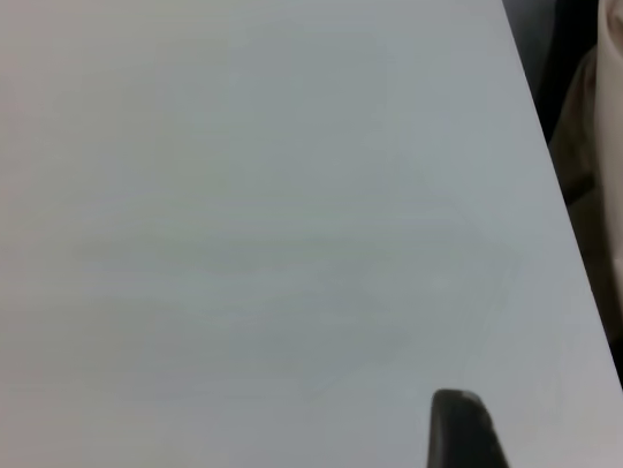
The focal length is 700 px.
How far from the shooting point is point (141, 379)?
0.478 metres

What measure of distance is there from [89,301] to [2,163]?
0.152m

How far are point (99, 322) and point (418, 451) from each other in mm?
239

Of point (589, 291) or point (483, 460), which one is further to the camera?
point (589, 291)

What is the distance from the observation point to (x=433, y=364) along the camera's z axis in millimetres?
499

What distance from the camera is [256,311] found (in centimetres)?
51.2

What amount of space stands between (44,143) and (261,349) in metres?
0.258

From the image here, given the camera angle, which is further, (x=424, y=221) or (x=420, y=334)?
(x=424, y=221)

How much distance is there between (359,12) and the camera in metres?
0.694

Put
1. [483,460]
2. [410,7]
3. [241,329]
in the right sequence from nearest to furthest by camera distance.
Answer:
[483,460], [241,329], [410,7]

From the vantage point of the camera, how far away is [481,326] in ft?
1.698

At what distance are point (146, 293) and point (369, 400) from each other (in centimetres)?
17.9

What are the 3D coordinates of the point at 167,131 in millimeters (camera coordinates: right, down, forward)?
(-123, -87, 597)

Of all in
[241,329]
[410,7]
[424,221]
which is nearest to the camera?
[241,329]

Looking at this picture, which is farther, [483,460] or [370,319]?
[370,319]

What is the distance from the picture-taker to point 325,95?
0.632 metres

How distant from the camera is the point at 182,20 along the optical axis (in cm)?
67.1

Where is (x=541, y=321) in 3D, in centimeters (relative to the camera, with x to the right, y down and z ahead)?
(17.0, 6.5, 52.4)

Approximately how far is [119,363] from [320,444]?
0.149m

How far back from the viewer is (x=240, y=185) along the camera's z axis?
22.57 inches

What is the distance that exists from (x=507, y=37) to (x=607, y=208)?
18.8cm

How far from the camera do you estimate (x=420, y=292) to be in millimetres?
530

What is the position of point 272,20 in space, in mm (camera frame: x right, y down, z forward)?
(-38, -206, 680)
